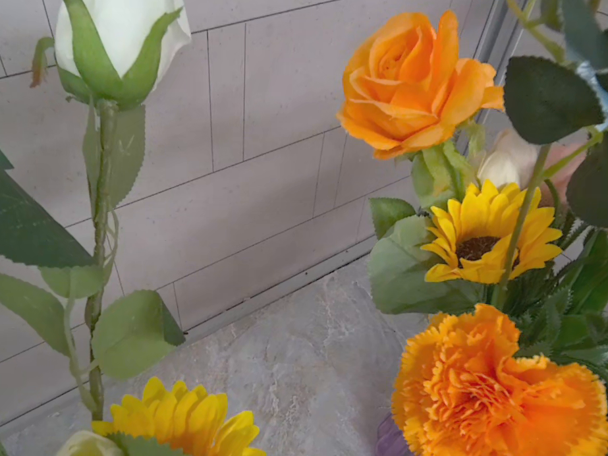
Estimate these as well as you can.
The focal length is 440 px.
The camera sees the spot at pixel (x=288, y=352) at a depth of 53 cm.
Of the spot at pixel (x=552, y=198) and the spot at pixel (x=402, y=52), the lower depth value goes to the spot at pixel (x=402, y=52).
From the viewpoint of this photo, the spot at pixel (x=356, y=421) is 48 cm away.
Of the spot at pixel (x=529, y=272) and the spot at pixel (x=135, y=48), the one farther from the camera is the spot at pixel (x=529, y=272).
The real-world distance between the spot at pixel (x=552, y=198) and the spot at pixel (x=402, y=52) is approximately 12 cm.
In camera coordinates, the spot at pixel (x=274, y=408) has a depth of 47 cm.
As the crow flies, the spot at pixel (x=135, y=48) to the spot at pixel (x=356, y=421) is 43 cm.
